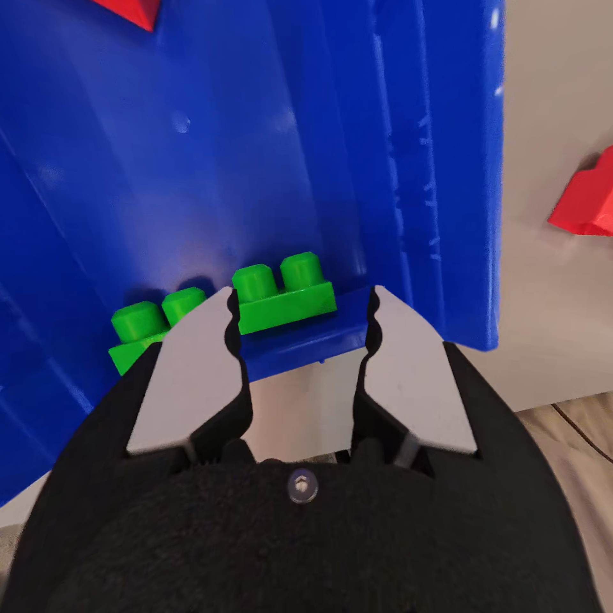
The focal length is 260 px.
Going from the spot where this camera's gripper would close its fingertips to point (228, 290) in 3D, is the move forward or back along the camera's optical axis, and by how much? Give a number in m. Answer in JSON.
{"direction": "back", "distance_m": 0.025}

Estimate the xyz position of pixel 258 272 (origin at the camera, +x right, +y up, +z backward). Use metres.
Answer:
(-0.029, 0.021, -0.158)

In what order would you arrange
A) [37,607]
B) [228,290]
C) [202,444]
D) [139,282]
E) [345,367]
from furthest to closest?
[345,367], [139,282], [228,290], [202,444], [37,607]

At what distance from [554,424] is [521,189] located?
0.310 m

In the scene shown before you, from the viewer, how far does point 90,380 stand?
0.150 metres

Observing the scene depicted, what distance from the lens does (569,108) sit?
0.580 ft

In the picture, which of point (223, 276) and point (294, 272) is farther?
point (223, 276)

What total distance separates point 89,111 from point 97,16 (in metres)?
0.043

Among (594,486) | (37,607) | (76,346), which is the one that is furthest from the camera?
(594,486)

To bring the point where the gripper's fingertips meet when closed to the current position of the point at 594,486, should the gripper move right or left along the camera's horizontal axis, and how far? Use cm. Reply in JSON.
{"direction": "right", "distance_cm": 31.8}

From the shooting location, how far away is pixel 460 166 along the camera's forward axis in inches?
3.59

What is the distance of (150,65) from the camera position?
0.138 metres

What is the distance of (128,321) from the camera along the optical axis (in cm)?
15.3

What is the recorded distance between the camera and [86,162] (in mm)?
148

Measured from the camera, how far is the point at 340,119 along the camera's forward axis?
15.7 centimetres

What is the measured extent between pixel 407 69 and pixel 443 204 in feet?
0.173

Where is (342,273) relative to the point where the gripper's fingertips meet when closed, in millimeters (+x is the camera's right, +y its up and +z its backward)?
(28, 15, -48)

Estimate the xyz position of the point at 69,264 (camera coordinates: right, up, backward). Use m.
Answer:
(-0.144, 0.026, -0.157)

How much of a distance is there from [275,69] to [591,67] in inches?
8.24

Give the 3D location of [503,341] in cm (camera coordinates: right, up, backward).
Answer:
(18.1, -3.2, -23.7)

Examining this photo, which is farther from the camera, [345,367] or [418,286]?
[345,367]

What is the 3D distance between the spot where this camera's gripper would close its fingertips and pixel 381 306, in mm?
49

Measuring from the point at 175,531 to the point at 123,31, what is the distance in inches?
8.38

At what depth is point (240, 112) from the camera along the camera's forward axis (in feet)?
0.495

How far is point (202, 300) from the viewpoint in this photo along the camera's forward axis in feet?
0.537

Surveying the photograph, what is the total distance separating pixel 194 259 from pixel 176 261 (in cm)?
1.2

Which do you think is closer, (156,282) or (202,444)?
(202,444)
